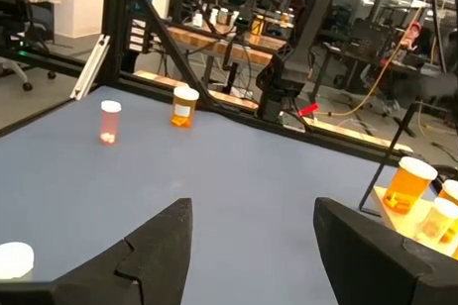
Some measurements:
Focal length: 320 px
How far to the side of the end effector does the white cap @ 9,260 lie? Answer in a sentence.
Answer: Lining my fingers up with the white cap @ 9,260 takes a sideways move of 0.154 m left.
Measured only along the gripper's pointing direction, how far away from the fingertips is the white cap @ 9,260? Answer in a sentence.
Answer: Looking down the gripper's axis, the fingertips are behind the white cap @ 9,260 by 0.074 m.
Does the hand have to go higher or lower in its camera image to point at the white cap @ 9,260? Answer in a sentence.
Answer: In the wrist camera frame, the gripper points at the white cap @ 9,260 by going down.
